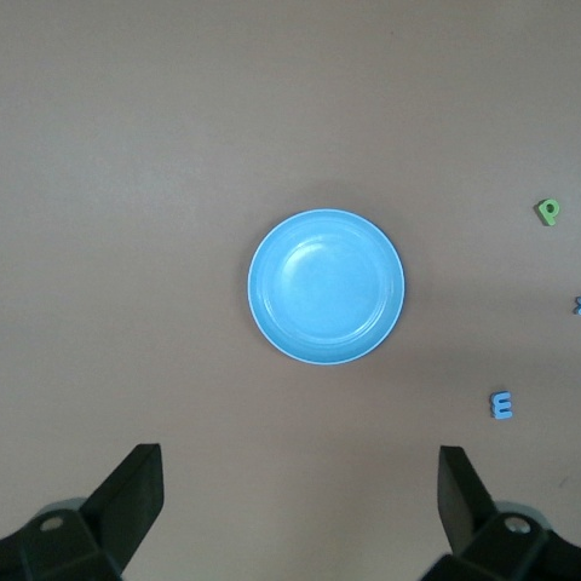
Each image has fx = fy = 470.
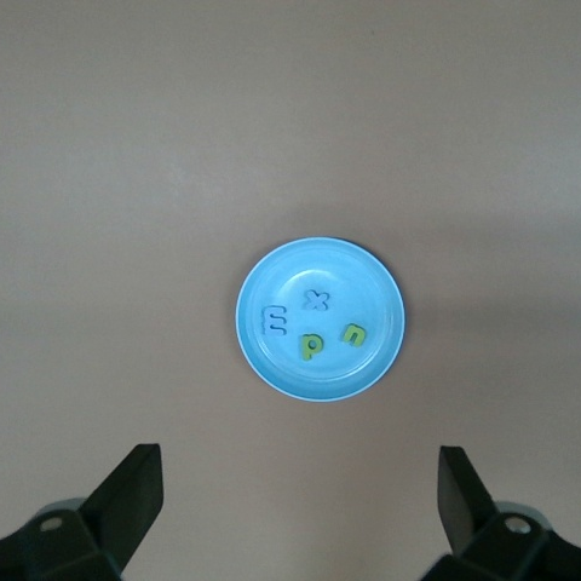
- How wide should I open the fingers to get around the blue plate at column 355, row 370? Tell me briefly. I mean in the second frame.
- Close to 0.201 m.
